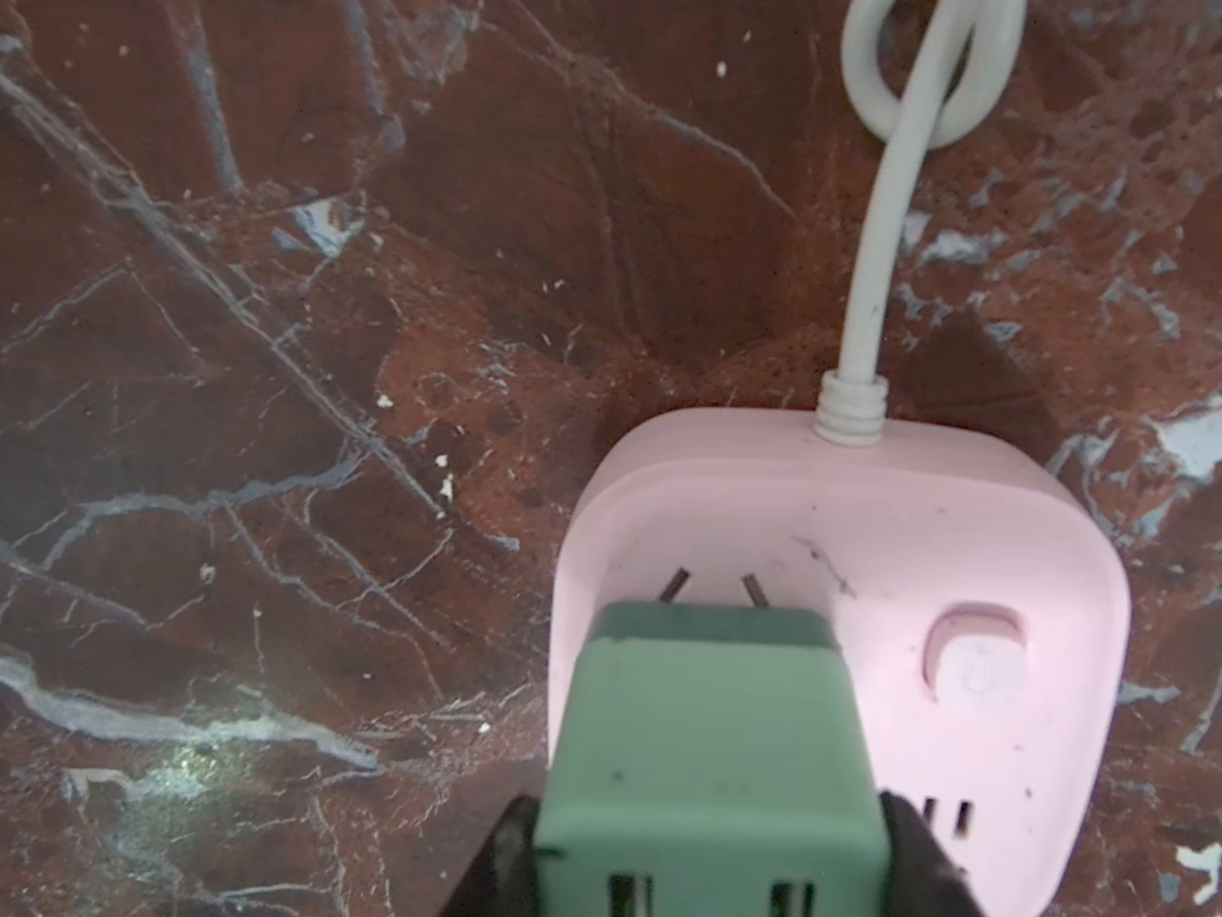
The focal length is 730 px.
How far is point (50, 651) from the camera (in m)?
0.169
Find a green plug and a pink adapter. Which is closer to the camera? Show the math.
Green plug: at (715, 846), depth ≈ 8.0 cm
Pink adapter: at (916, 535), depth ≈ 11.7 cm
Depths: 8.0 < 11.7
Closer: green plug
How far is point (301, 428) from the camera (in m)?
0.149
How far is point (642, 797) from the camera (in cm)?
8.3
